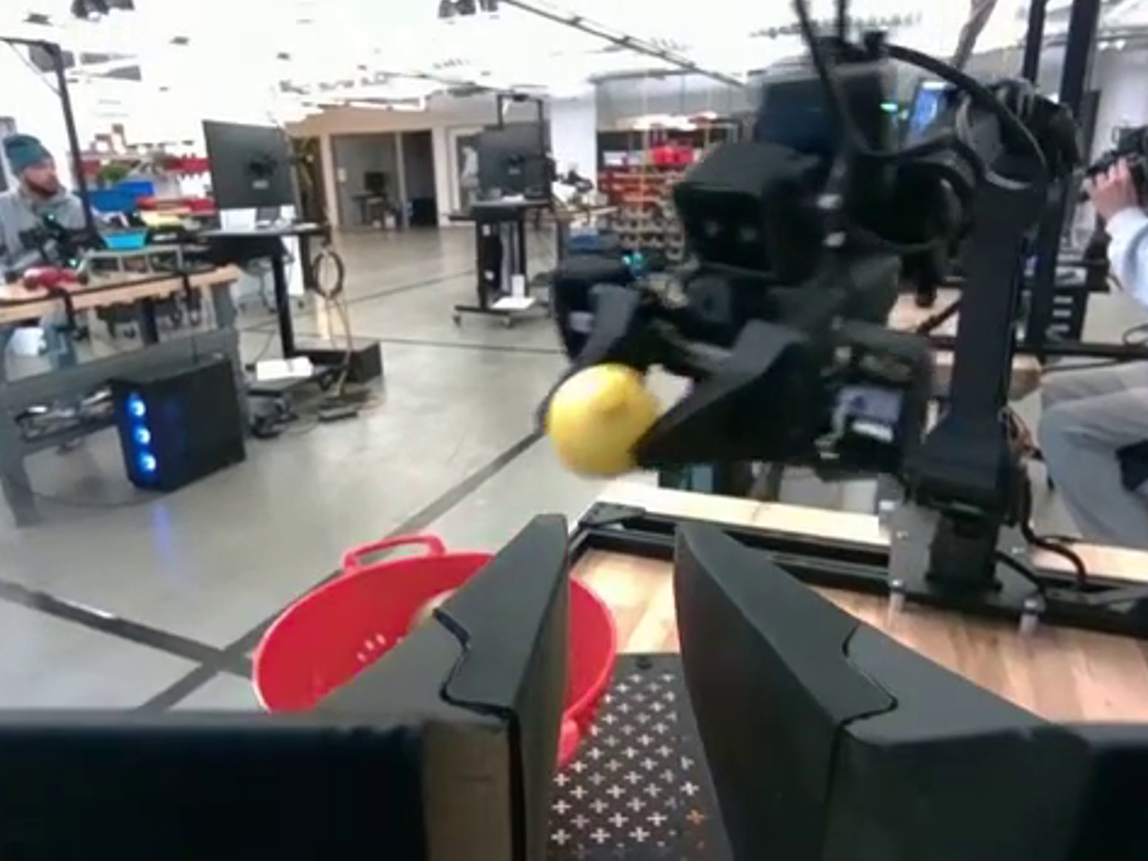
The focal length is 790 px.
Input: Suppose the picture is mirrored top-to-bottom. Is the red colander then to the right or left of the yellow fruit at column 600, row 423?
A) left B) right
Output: A
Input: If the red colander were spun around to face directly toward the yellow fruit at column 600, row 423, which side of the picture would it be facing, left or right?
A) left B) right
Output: B
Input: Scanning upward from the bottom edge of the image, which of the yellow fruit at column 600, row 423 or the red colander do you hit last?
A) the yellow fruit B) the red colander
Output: A
